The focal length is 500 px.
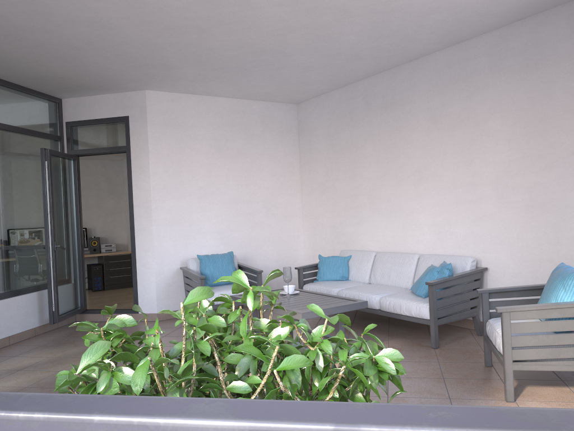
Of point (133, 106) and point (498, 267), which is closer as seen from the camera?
point (498, 267)

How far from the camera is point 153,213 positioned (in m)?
6.24

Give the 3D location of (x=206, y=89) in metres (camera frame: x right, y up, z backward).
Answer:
(-1.03, 1.61, -6.35)

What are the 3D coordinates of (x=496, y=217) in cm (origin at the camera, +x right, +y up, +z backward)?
(201, -2, -476)

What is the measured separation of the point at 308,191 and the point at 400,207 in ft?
6.05

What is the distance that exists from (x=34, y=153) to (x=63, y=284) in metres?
1.61

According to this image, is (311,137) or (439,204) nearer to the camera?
(439,204)

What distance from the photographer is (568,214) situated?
4194 millimetres

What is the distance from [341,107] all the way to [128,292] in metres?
5.67

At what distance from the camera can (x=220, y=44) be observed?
472 cm

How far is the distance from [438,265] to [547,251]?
104 cm

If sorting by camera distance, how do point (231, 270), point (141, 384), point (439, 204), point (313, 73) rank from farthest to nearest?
point (231, 270) > point (313, 73) > point (439, 204) > point (141, 384)

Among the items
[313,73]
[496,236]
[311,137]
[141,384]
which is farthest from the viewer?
[311,137]

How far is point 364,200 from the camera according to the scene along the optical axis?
632cm

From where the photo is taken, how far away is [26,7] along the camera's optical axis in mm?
3716

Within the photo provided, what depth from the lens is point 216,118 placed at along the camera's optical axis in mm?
6748

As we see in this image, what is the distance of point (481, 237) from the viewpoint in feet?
16.1

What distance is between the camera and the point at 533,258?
4.47m

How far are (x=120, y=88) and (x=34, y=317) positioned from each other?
289 cm

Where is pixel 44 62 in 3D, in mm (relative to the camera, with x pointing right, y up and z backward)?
(-2433, 1533, -4989)

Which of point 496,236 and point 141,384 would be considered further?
point 496,236

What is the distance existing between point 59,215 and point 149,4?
126 inches

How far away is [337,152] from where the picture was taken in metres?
6.72
